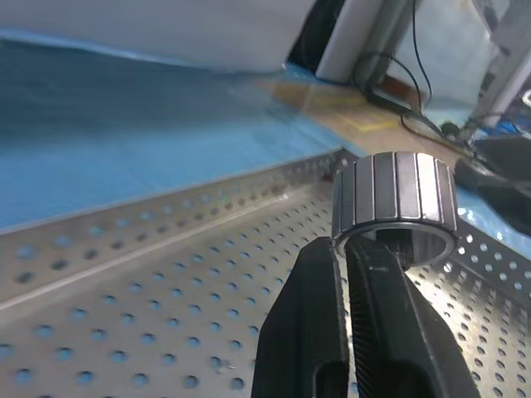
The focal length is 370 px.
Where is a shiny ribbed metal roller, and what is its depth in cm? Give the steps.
Location: (394, 197)
Edge pixels: (333, 210), (454, 210)
Size in pixels = 454 - 333 = 121 px
Real size ≈ 3.3 cm
Distance = focal length * real size / size in pixels = 370 * 3.3 / 121 = 10.1 cm
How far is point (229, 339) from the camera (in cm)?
18.6
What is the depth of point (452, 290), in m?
0.32
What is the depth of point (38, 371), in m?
0.14
